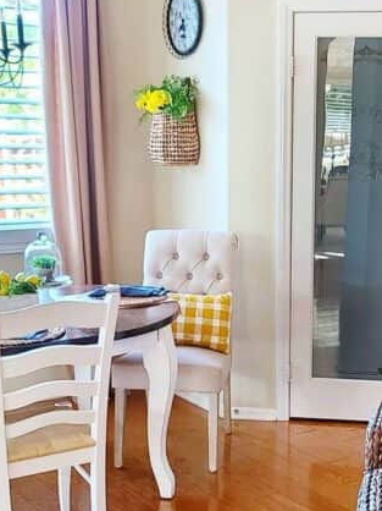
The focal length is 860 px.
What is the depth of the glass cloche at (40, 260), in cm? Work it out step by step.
Edges: (46, 229), (46, 285)
Real size: about 24.5 cm
Apparent size = 285 - 229 = 56 px
Depth = focal length * real size / apparent size = 860 * 24.5 / 56 = 376.2 cm
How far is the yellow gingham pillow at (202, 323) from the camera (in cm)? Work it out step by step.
Edges: (225, 292), (225, 354)
Real size: about 29.7 cm
Apparent size = 354 - 292 = 62 px
Depth = focal length * real size / apparent size = 860 * 29.7 / 62 = 412.0 cm
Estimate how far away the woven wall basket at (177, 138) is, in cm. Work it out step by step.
Edges: (168, 113), (168, 166)
Real size: about 28.6 cm
Apparent size = 166 - 113 = 53 px
Depth = focal length * real size / apparent size = 860 * 28.6 / 53 = 464.1 cm
